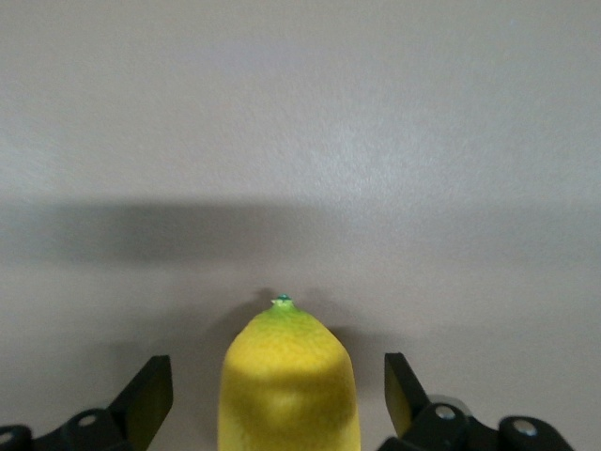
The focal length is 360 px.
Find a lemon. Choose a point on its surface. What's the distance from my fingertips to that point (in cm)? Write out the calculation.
Where the fingertips would meet: pixel (278, 359), depth ≈ 16.4 cm
Lemon: pixel (288, 394), depth ≈ 12.7 cm
Forward = object depth - fingertip depth = 12.7 - 16.4 = -3.7 cm
Right of the fingertips ≈ 0.6 cm
Down from the fingertips ≈ -0.1 cm
Straight-line distance = sqrt(forward^2 + right^2 + down^2) = sqrt((-3.7)^2 + 0.6^2 + (-0.1)^2) = 3.7 cm
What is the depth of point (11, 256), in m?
0.167
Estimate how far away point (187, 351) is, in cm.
17.5
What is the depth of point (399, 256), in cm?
17.8
